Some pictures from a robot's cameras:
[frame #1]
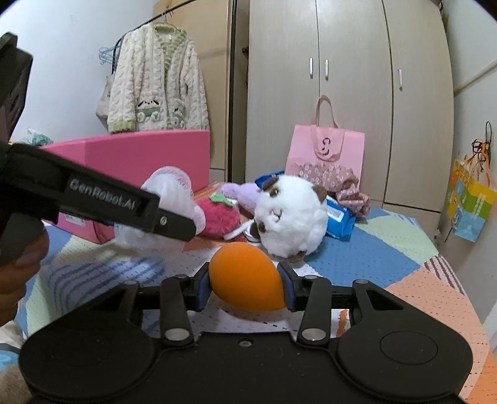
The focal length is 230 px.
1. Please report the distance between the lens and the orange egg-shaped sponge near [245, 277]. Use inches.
~4.8 inches.
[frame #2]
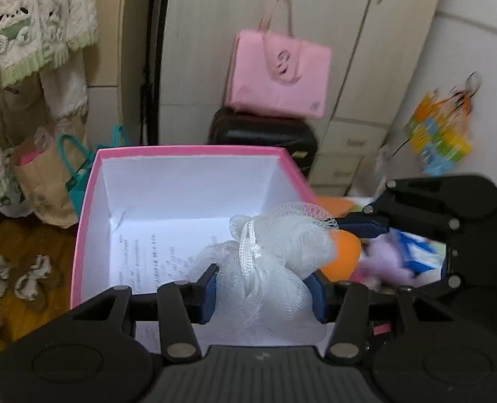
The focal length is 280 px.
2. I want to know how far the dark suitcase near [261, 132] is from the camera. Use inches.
~33.7 inches.
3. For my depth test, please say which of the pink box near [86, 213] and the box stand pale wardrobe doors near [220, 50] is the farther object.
The box stand pale wardrobe doors.
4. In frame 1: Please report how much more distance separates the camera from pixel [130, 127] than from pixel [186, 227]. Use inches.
~28.3 inches.
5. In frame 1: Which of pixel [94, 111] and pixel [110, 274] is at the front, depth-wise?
Pixel [110, 274].
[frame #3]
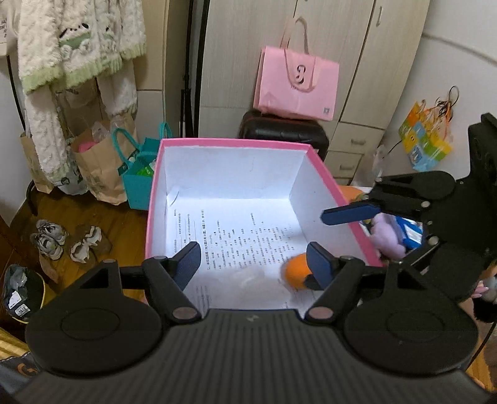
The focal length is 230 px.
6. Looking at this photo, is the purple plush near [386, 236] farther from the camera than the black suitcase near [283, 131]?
No.
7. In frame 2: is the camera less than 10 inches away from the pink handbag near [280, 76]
No.
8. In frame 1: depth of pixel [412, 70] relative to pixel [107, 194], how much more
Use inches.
~23.6 inches.
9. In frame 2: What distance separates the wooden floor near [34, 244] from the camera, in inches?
~36.9 inches.
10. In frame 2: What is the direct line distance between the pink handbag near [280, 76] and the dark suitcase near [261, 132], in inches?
~7.6 inches.
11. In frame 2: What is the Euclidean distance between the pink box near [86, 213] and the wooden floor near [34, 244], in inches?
~43.2 inches.
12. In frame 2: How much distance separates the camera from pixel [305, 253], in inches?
~4.6 inches.
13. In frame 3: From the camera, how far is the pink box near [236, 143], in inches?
~11.7 inches.
